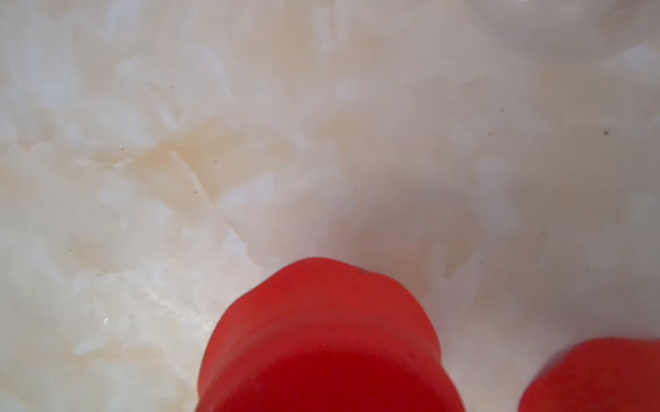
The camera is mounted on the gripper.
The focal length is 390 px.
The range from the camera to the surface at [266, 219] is 15cm.
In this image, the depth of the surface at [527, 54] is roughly 13cm.
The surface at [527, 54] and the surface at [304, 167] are 8cm apart.
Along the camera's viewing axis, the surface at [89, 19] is 15cm out.
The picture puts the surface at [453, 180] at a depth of 13cm.
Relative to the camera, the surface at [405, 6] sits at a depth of 13cm.
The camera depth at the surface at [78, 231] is 16cm.
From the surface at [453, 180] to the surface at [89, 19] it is 15cm.
